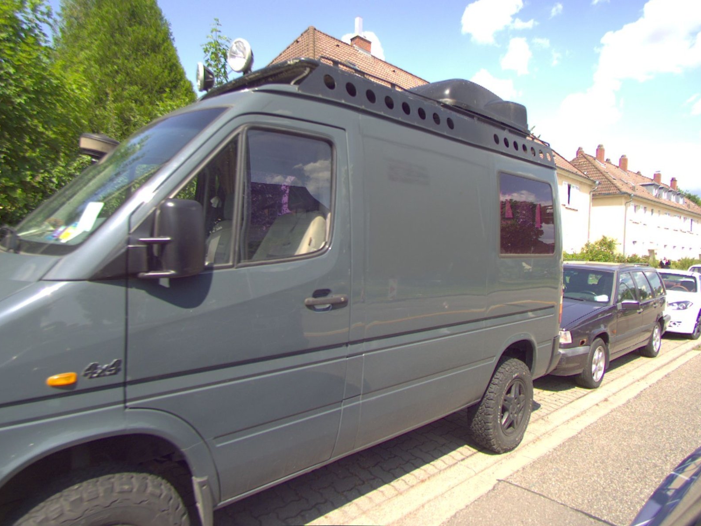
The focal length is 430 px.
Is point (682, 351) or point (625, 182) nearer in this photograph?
point (682, 351)

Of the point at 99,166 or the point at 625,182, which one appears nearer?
the point at 99,166

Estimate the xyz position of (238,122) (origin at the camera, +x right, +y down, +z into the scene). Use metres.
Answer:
(-0.47, -0.57, 1.81)

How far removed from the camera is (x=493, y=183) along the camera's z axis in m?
3.33

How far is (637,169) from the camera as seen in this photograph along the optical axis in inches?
1858

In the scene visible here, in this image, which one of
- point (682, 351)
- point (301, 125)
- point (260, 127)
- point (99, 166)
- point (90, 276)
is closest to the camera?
point (90, 276)

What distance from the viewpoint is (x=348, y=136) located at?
2.20m

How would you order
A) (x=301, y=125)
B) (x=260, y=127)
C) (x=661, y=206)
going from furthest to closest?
(x=661, y=206), (x=301, y=125), (x=260, y=127)

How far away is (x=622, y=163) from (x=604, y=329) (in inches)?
1804

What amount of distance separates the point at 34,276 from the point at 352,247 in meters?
1.32

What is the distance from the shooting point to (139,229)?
1.57m

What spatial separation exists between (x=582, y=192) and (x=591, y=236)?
3200 mm

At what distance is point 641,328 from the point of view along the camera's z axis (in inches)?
245

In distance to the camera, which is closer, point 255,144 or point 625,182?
point 255,144

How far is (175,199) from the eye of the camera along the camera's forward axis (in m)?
1.70

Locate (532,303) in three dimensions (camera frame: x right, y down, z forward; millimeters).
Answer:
(1470, 311, 3587)

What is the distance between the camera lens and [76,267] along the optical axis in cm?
146

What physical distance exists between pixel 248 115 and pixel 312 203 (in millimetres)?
475

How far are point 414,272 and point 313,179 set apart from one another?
0.78 m

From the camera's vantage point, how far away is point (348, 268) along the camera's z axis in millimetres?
2200

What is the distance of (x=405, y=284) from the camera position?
8.23 feet

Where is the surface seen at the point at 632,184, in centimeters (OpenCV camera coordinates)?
(2385, -637, 3764)

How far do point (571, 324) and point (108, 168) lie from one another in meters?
4.80
